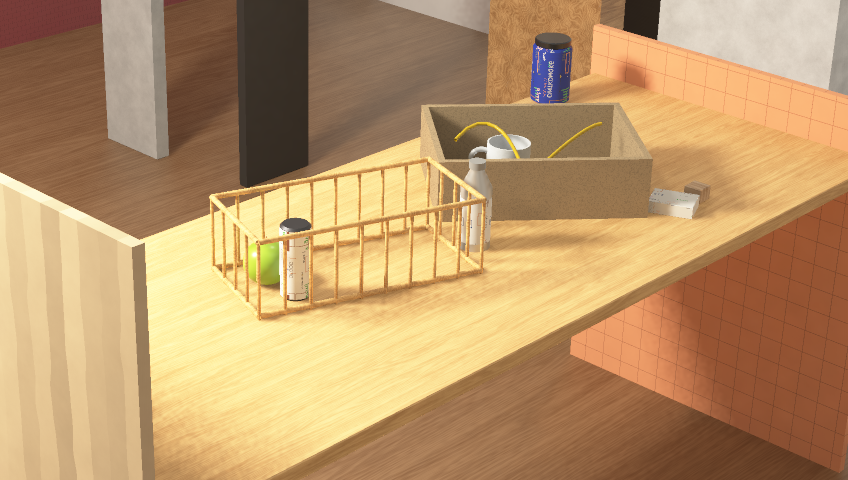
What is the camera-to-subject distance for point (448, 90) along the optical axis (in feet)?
19.857

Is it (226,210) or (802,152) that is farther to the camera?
(802,152)

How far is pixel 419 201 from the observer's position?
3.311 metres

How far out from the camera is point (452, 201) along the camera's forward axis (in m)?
3.213

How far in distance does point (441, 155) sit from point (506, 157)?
0.174 metres

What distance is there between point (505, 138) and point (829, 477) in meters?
1.130

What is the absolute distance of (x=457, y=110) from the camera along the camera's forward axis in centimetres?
344.7

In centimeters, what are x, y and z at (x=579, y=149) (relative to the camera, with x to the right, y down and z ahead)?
(31.5, -18.3, 351.1)

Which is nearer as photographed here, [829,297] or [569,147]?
[569,147]

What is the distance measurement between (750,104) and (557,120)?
0.511 meters

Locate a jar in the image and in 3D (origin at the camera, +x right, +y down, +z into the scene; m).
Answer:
(551, 68), at (0.277, -0.372, 3.763)

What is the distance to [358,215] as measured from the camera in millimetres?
3108

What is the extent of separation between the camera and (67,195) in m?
5.136

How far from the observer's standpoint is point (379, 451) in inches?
153.29

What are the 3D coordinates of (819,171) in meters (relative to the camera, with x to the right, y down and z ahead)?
(0.799, -0.138, 3.505)

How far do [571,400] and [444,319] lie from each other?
1315 mm

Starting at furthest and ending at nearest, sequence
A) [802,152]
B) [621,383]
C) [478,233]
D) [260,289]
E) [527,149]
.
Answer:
[621,383]
[802,152]
[527,149]
[478,233]
[260,289]

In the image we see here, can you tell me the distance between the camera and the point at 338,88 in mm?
6039
